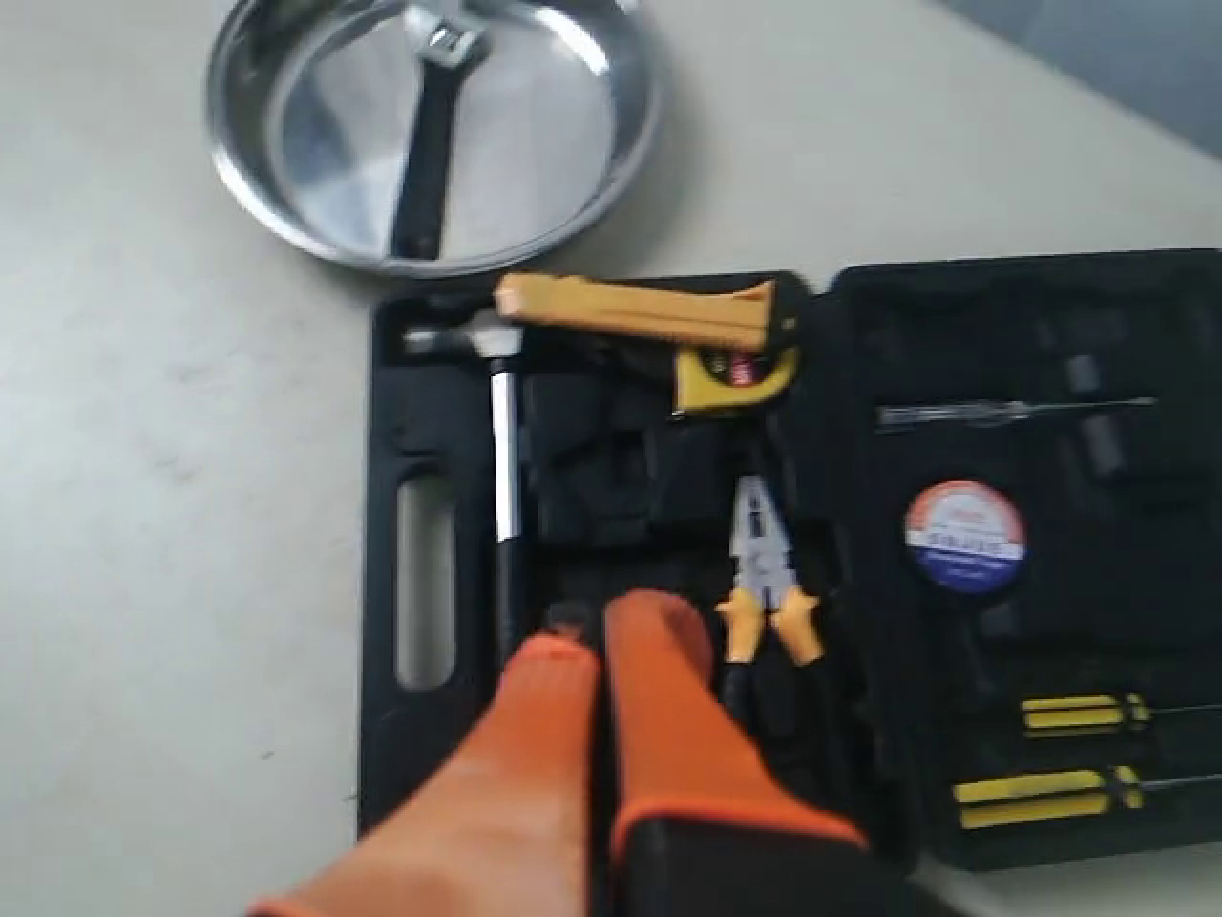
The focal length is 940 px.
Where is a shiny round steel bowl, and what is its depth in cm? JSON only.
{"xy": [312, 77], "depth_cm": 52.8}
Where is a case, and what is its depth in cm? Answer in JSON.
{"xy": [1100, 600], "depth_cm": 42.0}
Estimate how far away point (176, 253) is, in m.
0.49
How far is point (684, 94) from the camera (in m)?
0.56
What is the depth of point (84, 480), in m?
0.44
